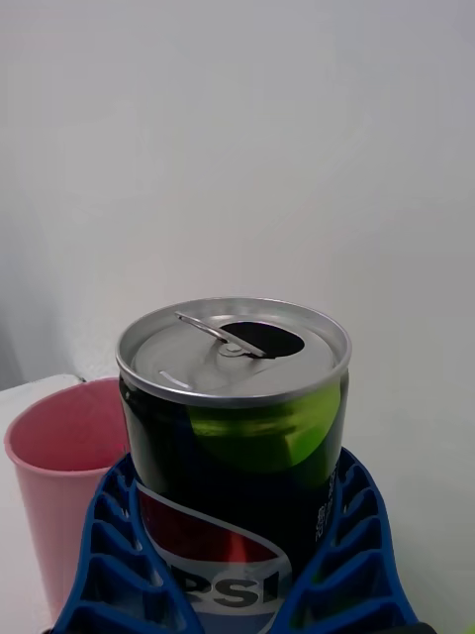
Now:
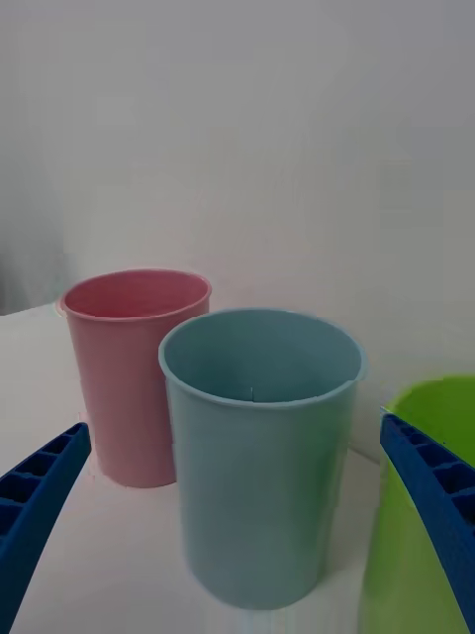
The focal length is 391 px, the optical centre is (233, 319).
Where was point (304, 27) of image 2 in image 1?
[295, 119]
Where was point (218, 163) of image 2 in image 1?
[206, 255]
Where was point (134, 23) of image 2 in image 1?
[119, 108]
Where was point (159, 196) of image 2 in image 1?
[146, 282]
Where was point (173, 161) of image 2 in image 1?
[159, 248]
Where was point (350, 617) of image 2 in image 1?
out of view
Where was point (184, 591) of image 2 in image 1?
out of view
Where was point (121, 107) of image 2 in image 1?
[107, 189]
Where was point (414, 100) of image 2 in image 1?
[429, 205]
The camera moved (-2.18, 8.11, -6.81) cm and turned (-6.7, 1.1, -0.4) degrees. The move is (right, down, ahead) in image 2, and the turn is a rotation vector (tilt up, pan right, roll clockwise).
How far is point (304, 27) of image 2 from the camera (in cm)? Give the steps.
In image 1: (295, 119)
Lens distortion: too large to triangulate
Depth by eye ≈ 40.1 cm
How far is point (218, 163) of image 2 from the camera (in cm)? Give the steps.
In image 1: (206, 255)
Lens distortion: small
With the camera's turn undone = (206, 255) rotated by (6.7, -1.1, 0.4) degrees = (198, 207)
Disparity in y = 207 − 163 = 44 px
Pixels from centre = 207 − 319 = -112 px
Depth = (focal length × move down − pixels from centre × move ahead) ÷ disparity = (391 × 8.11 − (-112) × (-6.81)) ÷ 44 = (3171.01 − 762.72) ÷ 44 = 2408.29 ÷ 44 = 54.7 cm
